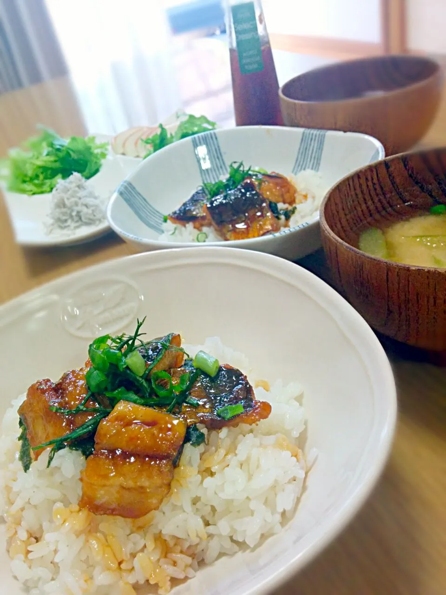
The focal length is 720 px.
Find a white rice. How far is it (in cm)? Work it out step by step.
Pixel: (299, 217)
Edges: (161, 241), (324, 191)
Size in pixels = √((324 - 161)² + (241 - 191)²) = 170 px
True size ≈ 11.7 cm
Depth = focal length × true size / size in pixels = 720 × 11.7 / 170 = 49.6 cm
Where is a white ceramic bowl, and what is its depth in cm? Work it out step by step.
Pixel: (214, 164)
Edges: (109, 204), (383, 150)
Size in pixels = √((383 - 109)² + (204 - 150)²) = 279 px
True size ≈ 20.5 cm
Depth = focal length × true size / size in pixels = 720 × 20.5 / 279 = 52.9 cm
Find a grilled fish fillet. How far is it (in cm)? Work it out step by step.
Pixel: (131, 461)
Edges: (103, 514), (157, 410)
Size in pixels = √((157 - 103)² + (514 - 410)²) = 117 px
True size ≈ 5.2 cm
Depth = focal length × true size / size in pixels = 720 × 5.2 / 117 = 32.0 cm
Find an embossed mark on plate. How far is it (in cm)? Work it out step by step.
Pixel: (100, 307)
Edges: (62, 322), (139, 292)
Size in pixels = √((139 - 62)² + (322 - 292)²) = 83 px
True size ≈ 4.7 cm
Depth = focal length × true size / size in pixels = 720 × 4.7 / 83 = 40.8 cm
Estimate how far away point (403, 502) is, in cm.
31.9
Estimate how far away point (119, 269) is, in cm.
40.7
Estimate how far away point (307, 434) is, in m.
0.34
